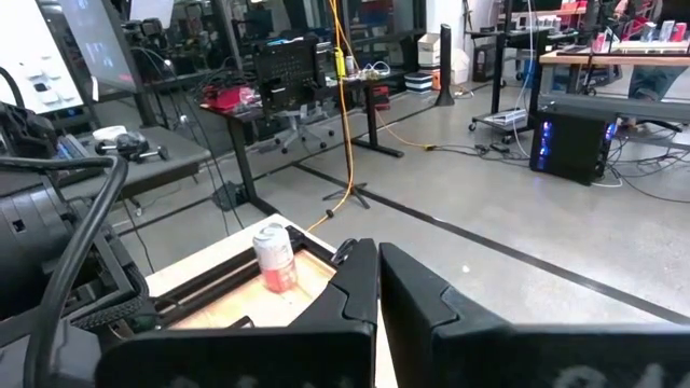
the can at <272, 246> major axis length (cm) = 12.7
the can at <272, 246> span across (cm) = 6.2
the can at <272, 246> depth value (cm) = 61.4
